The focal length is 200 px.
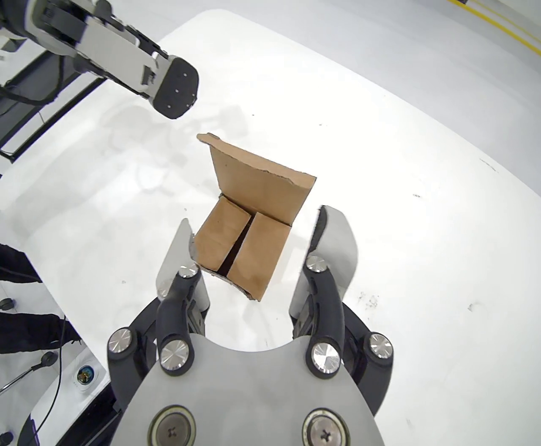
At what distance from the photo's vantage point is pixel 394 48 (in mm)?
1226

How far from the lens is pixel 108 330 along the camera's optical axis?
0.821ft

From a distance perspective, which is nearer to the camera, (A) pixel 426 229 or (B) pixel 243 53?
(A) pixel 426 229

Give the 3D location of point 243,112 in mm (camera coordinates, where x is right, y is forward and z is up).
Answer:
(-29, 340, 174)

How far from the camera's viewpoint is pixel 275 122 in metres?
0.332

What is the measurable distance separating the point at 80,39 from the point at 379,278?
0.352 m

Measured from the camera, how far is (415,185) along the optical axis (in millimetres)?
290

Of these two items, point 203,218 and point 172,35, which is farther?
point 172,35

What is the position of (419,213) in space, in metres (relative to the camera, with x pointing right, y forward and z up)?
(0.229, 0.277, 0.003)

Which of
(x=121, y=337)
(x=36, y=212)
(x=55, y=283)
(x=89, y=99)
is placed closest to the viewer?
(x=121, y=337)

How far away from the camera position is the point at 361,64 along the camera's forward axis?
1.196 meters

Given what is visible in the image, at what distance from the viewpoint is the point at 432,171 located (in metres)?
0.295

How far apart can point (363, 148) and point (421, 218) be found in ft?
0.436

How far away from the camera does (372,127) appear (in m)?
0.321

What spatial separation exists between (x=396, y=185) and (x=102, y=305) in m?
0.440

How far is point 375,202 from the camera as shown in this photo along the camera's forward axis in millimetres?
285

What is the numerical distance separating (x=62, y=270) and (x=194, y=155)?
0.248m

